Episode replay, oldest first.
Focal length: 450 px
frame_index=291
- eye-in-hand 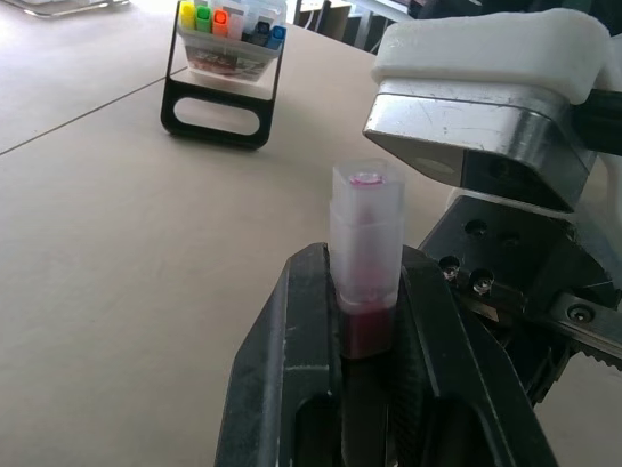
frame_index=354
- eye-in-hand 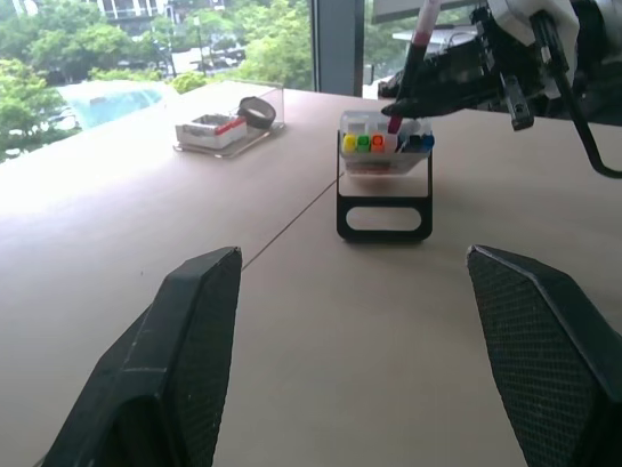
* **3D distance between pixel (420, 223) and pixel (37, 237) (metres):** 0.335
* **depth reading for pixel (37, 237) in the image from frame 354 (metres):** 0.400
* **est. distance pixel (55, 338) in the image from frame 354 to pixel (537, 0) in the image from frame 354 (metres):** 0.350
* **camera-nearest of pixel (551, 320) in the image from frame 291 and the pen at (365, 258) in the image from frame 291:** pen at (365, 258) in the image from frame 291
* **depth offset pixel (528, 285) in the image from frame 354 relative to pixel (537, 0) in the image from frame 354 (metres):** -0.156
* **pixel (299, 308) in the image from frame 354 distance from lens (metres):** 0.306
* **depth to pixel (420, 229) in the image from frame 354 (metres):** 0.357
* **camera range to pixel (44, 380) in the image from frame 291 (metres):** 0.162
